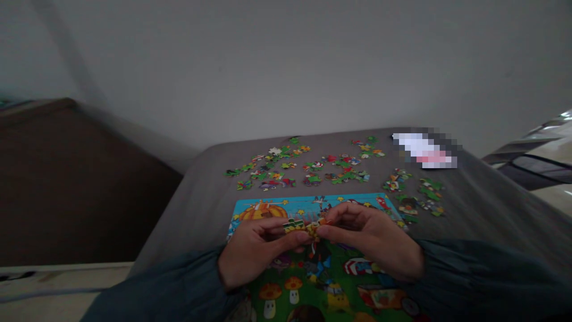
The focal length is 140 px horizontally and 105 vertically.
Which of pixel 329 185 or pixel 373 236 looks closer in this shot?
pixel 373 236

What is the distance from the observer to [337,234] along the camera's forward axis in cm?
17.2

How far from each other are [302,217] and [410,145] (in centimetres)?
36.0

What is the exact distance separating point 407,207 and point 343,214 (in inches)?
5.88

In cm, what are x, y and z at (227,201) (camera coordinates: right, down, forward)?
(-12.9, 10.9, 29.5)

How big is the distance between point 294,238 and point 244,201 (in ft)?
0.504

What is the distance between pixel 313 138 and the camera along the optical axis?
435 mm

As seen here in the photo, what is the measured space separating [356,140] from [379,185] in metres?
0.184

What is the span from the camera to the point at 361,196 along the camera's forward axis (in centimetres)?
28.5

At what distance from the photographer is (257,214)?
269 mm

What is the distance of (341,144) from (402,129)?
22.5 cm

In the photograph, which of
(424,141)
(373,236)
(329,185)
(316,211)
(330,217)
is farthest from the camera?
(424,141)

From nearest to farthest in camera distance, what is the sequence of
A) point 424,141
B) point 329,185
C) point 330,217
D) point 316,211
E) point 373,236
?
point 373,236, point 330,217, point 316,211, point 329,185, point 424,141

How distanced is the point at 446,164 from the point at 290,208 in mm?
369

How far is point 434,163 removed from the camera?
329 mm

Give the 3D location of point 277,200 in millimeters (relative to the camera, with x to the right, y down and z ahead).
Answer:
(-27, 105, 292)

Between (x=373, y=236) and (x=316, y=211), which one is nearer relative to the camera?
(x=373, y=236)

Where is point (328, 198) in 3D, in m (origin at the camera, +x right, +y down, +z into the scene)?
(0.076, 0.097, 0.286)

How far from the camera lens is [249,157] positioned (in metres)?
0.390

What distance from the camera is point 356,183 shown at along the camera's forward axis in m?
0.309

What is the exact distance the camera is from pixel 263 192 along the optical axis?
0.308m

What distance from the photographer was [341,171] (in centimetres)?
33.5

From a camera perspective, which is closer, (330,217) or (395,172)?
(330,217)
